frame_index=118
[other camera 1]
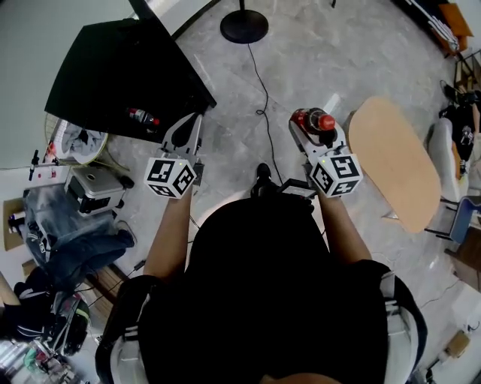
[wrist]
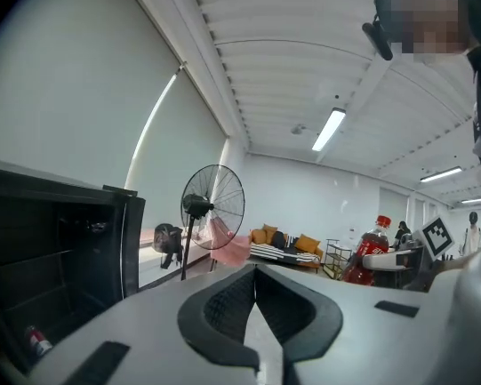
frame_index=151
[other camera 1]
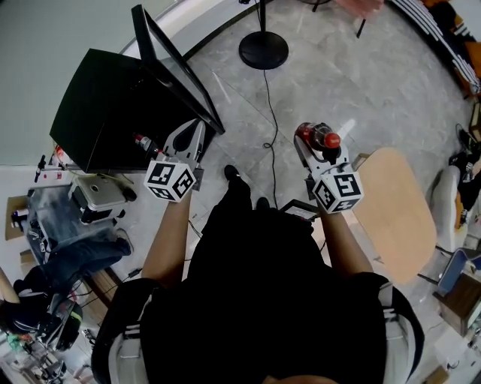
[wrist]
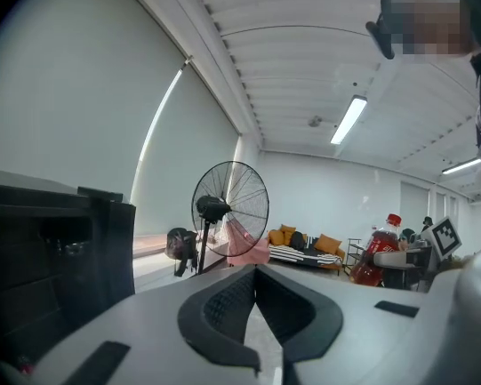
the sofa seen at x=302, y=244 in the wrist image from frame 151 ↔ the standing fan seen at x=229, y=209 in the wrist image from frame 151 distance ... 2.39 m
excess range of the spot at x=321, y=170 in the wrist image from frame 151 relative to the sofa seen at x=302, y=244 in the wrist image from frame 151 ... 0.40 m
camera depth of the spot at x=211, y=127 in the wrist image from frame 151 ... 1.88 m
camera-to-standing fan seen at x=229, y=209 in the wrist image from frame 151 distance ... 1.01 m
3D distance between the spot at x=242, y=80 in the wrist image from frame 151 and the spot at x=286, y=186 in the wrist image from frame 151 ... 2.46 m
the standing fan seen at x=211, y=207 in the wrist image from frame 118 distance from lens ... 1.18 m
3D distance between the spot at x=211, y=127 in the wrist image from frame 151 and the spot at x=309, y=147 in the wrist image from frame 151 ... 2.56 m
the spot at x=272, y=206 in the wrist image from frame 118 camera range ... 3.37 m
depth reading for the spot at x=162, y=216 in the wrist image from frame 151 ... 1.31 m
